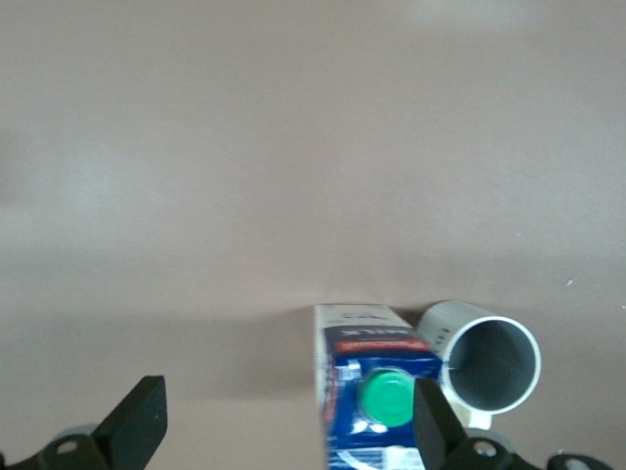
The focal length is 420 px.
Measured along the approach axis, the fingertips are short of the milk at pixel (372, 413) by 6.9 centimeters.
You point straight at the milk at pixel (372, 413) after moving 4.2 centimeters to the right and 3.9 centimeters down.
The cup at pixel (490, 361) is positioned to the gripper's right.
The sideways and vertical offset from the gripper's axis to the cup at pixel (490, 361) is 18.2 centimeters to the right and 7.5 centimeters down.
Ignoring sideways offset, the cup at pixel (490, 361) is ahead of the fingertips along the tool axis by 24.1 centimeters.
